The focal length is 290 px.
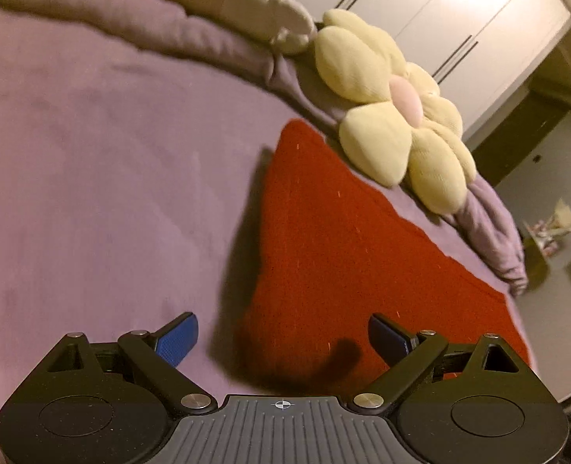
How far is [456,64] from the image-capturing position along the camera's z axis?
1547 millimetres

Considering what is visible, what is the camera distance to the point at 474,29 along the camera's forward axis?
1.350 metres

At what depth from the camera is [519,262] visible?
68.2 centimetres

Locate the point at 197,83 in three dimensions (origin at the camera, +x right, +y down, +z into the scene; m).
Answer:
(-0.122, -0.209, 0.361)

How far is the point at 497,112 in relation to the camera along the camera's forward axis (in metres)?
2.898

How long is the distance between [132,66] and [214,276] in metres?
0.311

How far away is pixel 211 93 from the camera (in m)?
0.365

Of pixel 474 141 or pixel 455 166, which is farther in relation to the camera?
pixel 474 141

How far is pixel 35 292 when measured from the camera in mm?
103

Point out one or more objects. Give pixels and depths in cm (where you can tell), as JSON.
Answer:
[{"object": "pale yellow flower cushion", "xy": [398, 115], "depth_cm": 53.7}, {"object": "purple bedspread", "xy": [97, 174], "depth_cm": 17.4}, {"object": "red knitted garment", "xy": [336, 253]}]

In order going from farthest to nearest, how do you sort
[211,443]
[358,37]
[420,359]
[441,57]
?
[441,57] → [358,37] → [420,359] → [211,443]

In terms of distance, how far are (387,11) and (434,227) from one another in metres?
1.759

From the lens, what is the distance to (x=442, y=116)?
2.152 ft

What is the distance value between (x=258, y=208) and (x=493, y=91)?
226.2 centimetres

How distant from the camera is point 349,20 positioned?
511 millimetres

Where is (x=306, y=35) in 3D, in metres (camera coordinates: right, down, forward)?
(0.039, -0.361, 0.452)

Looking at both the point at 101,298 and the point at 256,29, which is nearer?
the point at 101,298

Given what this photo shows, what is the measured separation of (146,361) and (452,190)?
2.034ft
